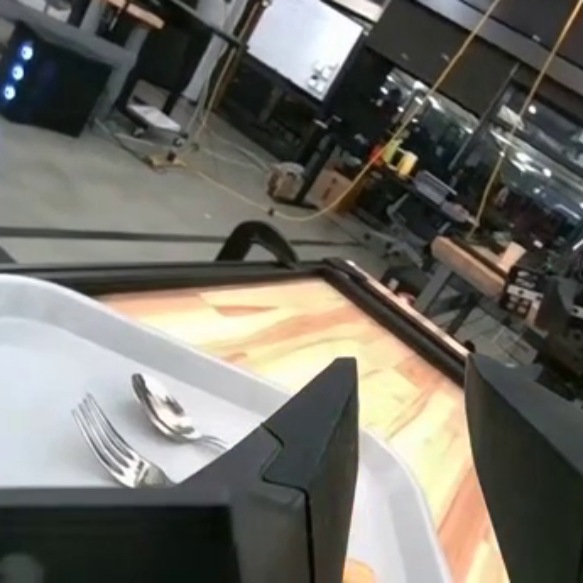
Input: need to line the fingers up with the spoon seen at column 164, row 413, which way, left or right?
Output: For the spoon seen at column 164, row 413, it's left.
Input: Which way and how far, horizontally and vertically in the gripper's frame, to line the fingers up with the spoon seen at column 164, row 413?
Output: It's 14 centimetres to the left and 15 centimetres down.
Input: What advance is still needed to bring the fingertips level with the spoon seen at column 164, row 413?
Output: It's 22 centimetres.
